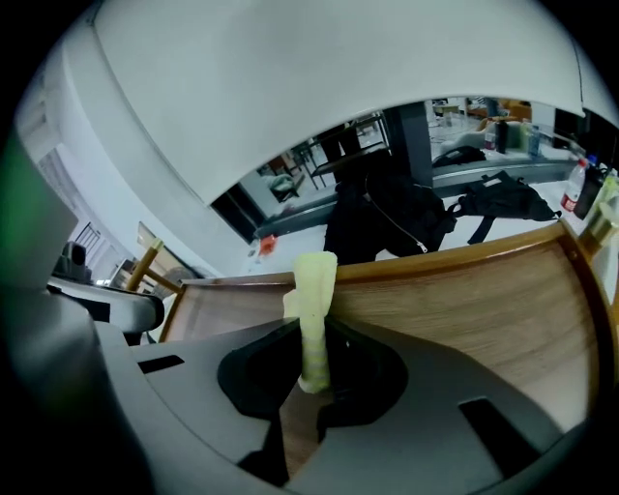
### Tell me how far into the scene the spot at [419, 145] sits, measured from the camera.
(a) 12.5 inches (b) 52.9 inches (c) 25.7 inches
(a) 12.5 inches

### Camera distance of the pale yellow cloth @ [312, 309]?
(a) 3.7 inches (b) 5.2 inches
(a) 3.7 inches

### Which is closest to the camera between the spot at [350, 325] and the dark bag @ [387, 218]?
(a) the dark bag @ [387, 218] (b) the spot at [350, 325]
(b) the spot at [350, 325]

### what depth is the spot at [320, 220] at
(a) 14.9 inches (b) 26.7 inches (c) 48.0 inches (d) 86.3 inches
(b) 26.7 inches

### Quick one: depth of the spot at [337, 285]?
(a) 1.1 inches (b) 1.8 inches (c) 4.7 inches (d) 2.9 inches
(c) 4.7 inches

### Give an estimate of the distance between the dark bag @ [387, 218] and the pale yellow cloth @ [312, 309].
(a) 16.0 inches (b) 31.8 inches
(a) 16.0 inches

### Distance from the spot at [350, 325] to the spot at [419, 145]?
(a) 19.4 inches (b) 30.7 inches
(a) 19.4 inches

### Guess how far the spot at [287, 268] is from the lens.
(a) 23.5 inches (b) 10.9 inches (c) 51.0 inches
(a) 23.5 inches

